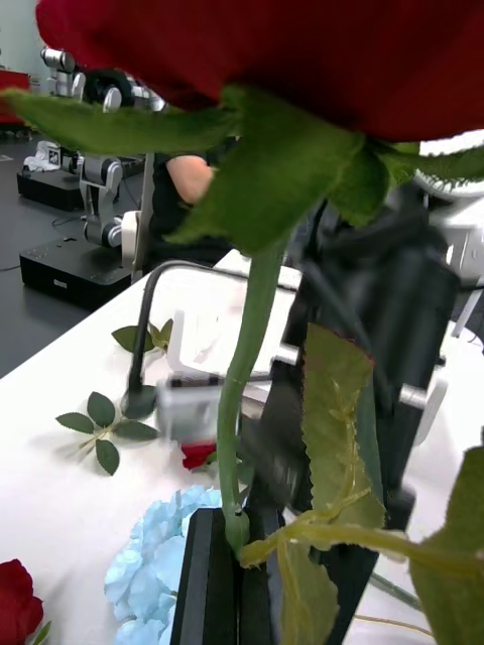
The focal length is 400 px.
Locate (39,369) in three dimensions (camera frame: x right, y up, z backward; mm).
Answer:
(-284, -66, -558)

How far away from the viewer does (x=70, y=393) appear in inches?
20.79

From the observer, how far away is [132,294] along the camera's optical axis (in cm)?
77.8

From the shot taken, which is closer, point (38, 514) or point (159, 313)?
point (38, 514)

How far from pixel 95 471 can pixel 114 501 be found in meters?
0.045

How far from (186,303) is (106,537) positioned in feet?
0.982

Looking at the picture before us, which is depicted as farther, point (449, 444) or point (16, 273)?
point (16, 273)

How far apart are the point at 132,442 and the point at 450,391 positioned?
21.10 inches

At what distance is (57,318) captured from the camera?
2.010 metres

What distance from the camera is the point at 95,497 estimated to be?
0.409 metres

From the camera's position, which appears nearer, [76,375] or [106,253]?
[76,375]

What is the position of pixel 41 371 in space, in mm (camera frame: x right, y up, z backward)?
(-279, -69, -555)

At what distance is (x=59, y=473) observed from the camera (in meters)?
0.426

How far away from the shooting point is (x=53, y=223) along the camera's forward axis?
294.3cm

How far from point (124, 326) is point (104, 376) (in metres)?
0.137

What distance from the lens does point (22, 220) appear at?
290.5 centimetres

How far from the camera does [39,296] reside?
7.068 ft

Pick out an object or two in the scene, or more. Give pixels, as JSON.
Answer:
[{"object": "stem", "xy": [231, 403]}]
